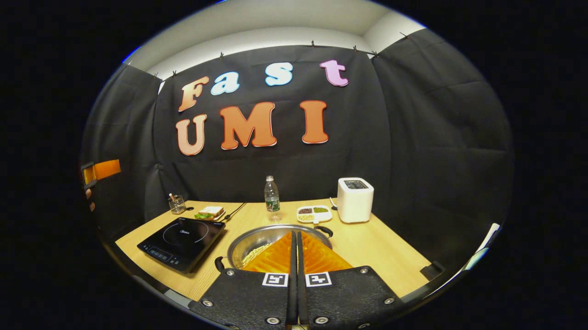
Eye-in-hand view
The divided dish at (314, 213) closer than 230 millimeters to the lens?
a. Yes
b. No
b.
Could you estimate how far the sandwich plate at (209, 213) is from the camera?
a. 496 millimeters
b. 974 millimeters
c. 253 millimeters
a.
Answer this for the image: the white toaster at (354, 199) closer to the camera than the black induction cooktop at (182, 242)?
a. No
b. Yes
a.
